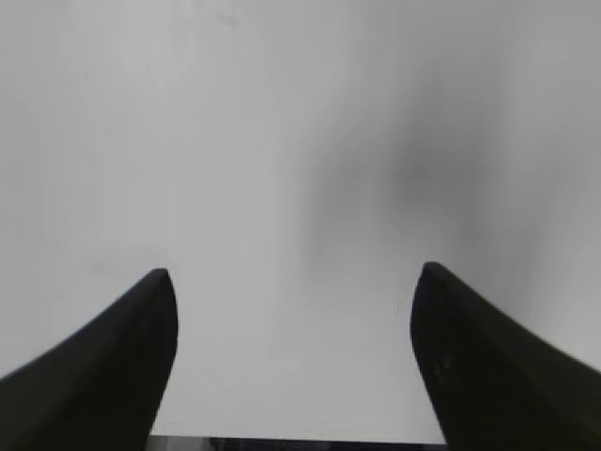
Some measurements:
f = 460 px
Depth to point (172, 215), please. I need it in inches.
It's roughly 11.2 inches from the lens.

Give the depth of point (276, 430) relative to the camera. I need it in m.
Depth: 0.348 meters.

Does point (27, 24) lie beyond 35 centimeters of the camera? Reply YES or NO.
NO

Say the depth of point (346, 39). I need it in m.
0.252 meters.

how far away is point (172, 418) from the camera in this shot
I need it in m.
I'd estimate 0.340 meters.

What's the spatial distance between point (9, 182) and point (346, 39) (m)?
I'd say 0.211 meters.

